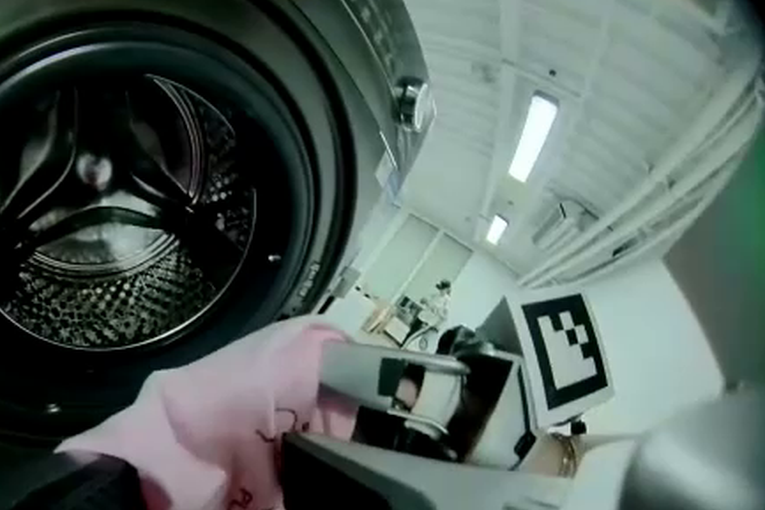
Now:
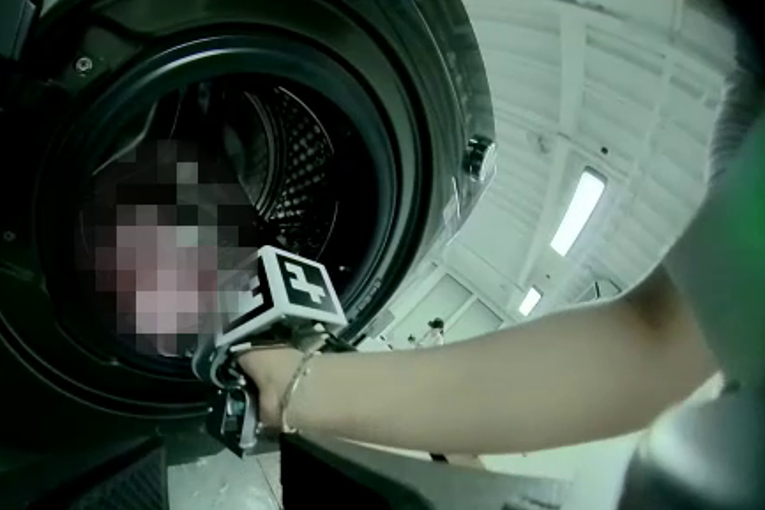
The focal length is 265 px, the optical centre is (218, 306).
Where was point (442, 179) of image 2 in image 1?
[366, 137]
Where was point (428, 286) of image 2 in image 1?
[394, 229]
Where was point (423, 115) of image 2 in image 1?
[326, 70]
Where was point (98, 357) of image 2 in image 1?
[35, 409]
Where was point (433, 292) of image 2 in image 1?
[399, 234]
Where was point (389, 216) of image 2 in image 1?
[310, 194]
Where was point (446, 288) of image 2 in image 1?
[411, 228]
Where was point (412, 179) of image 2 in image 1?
[329, 146]
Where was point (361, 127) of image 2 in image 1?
[246, 103]
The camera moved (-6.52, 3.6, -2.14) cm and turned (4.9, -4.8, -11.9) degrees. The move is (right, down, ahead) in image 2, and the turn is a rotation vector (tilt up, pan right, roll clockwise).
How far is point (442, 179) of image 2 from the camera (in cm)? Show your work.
In image 1: (366, 137)
Lens distortion: too large to triangulate
Estimated depth: about 23.8 cm
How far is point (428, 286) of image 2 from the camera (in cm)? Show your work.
In image 1: (394, 229)
Lens distortion: too large to triangulate
Estimated depth: about 442.1 cm
